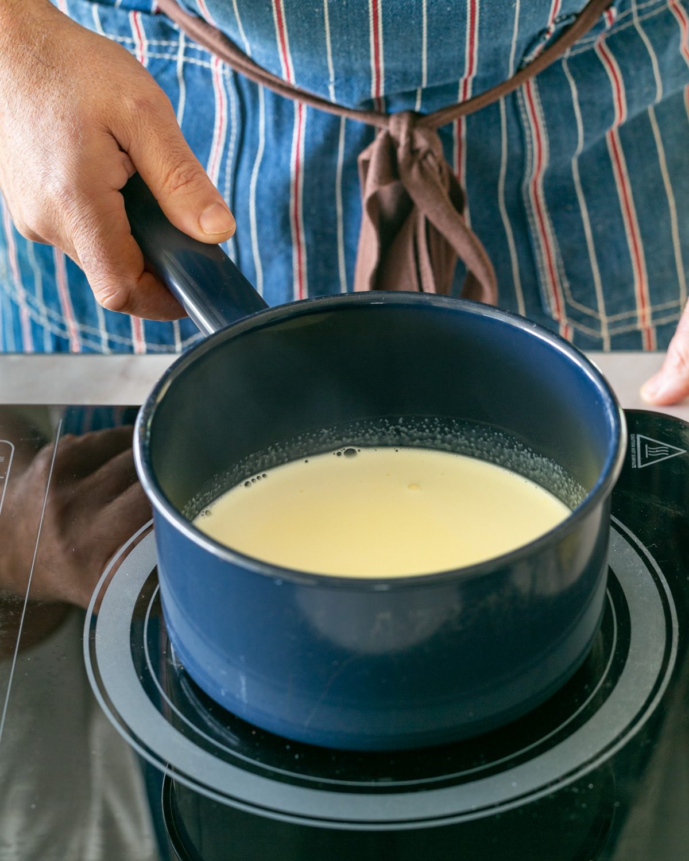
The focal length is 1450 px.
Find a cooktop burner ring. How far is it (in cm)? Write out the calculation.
Location: (399, 801)
Endpoints: (110, 719), (657, 702)
Apparent size = sqrt((657 - 110)^2 + (719 - 702)^2) = 547 px
Actual size ≈ 18.5 cm
Depth = focal length * actual size / apparent size = 1450 * 18.5 / 547 = 49.0 cm
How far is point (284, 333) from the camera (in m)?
0.539
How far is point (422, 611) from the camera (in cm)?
43.0
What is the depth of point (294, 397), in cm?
58.0
